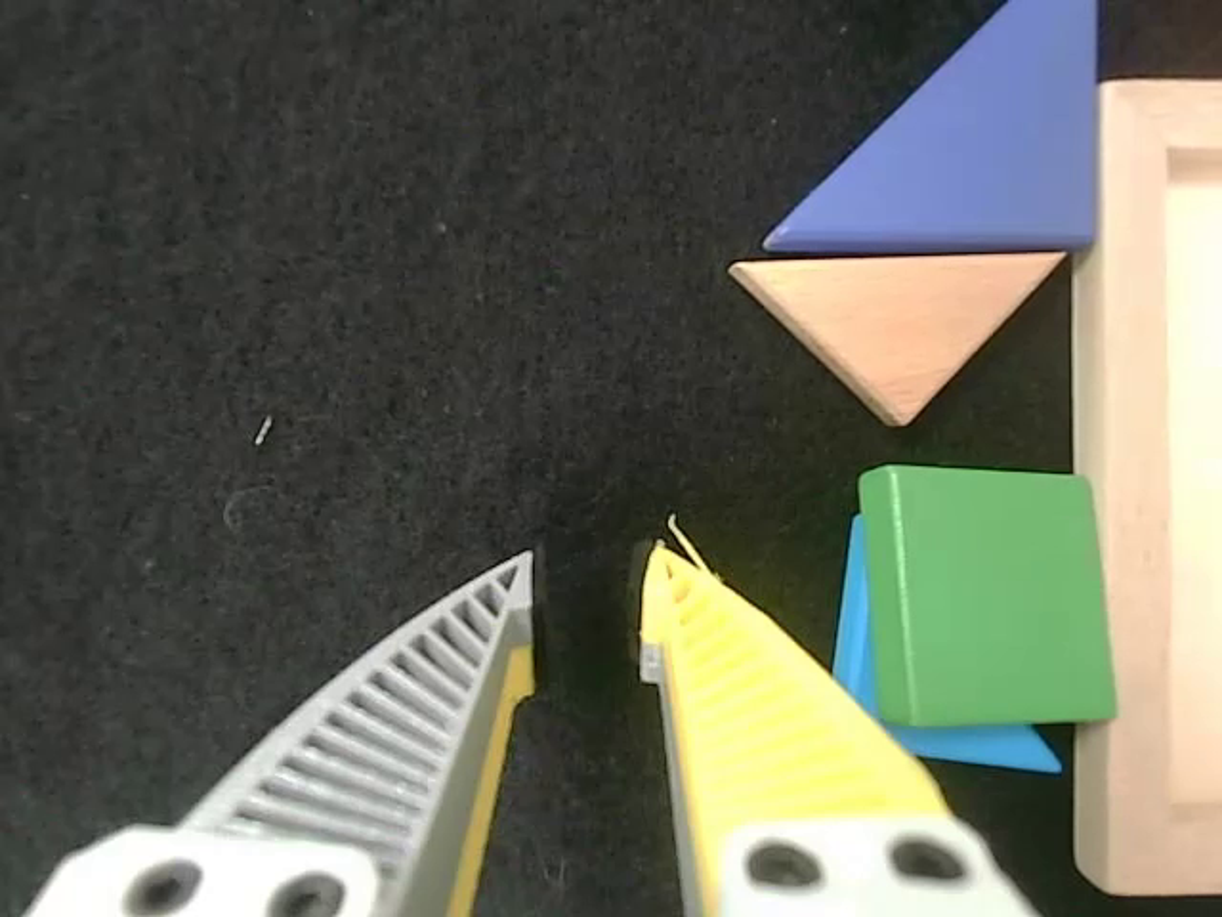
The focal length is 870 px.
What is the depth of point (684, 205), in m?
0.133
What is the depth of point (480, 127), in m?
0.133
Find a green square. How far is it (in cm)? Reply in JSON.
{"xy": [984, 595], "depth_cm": 12.3}
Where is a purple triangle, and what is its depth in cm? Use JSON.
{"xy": [976, 153], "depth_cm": 12.8}
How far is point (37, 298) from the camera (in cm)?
13.3
